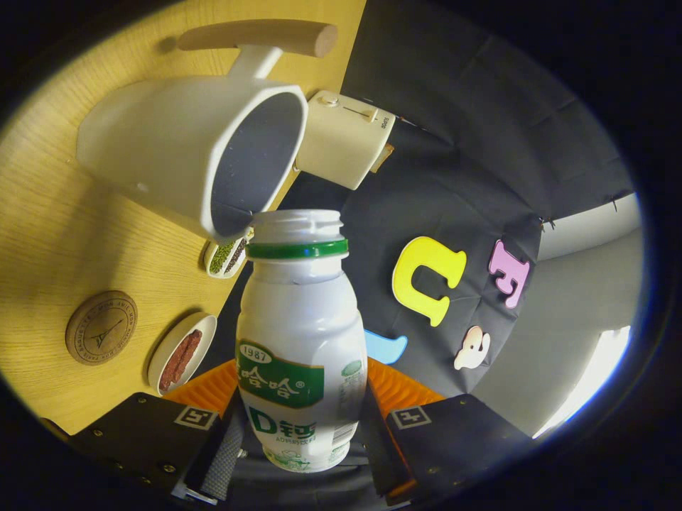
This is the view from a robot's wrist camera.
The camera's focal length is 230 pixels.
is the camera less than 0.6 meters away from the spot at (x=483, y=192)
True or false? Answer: False
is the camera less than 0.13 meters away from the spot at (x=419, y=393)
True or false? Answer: True
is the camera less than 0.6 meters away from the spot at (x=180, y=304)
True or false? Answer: True
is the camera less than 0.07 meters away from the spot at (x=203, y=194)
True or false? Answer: True
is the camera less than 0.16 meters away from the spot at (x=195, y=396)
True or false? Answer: True
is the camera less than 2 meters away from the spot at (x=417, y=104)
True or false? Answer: True
